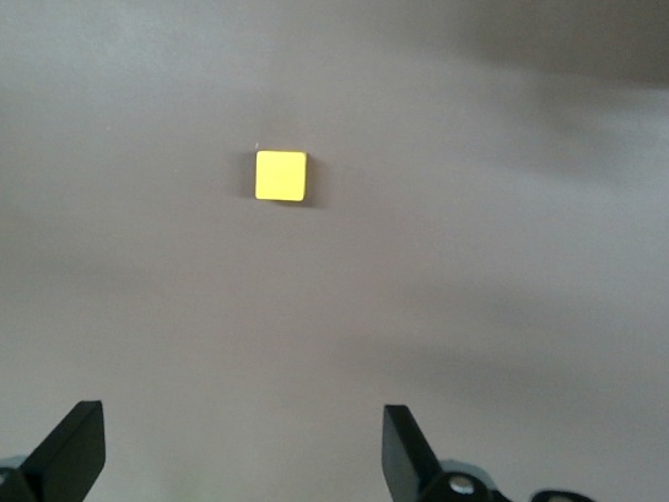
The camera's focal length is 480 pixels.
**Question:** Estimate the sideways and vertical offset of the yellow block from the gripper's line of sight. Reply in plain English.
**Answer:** Relative to where the gripper currently aims, the yellow block lies 1.5 cm to the right and 8.7 cm up.

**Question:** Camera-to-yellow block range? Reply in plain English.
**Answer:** The range from the camera to the yellow block is 47.8 cm.

